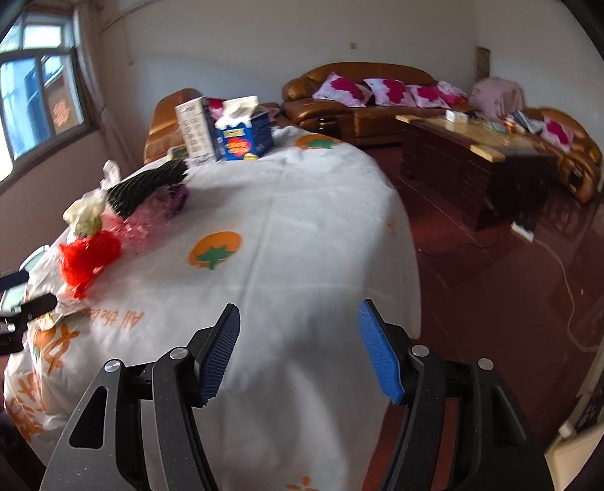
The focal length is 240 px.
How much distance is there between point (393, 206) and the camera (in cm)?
22.8

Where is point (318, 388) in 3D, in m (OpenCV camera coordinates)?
(0.009, 0.074, 0.109)

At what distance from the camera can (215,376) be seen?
3.02 inches

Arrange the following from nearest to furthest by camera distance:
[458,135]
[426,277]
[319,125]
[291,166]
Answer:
[291,166], [426,277], [458,135], [319,125]

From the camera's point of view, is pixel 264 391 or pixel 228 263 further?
pixel 228 263

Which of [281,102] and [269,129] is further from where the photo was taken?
[281,102]

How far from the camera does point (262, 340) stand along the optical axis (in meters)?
0.130

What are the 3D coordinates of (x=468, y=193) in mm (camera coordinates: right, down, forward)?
(895, -276, 1041)

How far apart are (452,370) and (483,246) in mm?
1283

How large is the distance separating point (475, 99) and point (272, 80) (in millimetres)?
3028

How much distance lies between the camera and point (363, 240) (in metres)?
0.187

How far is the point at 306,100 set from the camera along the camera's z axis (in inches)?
77.55

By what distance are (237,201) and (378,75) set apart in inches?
109.90

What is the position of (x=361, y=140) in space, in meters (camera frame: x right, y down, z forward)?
(0.519, -0.911, 1.906)

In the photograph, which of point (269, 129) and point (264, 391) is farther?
point (269, 129)

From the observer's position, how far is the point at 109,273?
7.96 inches

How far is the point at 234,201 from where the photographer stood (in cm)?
27.7

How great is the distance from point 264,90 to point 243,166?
8.324ft

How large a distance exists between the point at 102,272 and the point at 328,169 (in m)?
0.310

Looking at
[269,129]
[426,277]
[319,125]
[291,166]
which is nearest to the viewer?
[291,166]

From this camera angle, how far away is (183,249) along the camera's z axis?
218 mm

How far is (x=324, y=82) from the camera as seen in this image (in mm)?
2040

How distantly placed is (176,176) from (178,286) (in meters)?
0.167
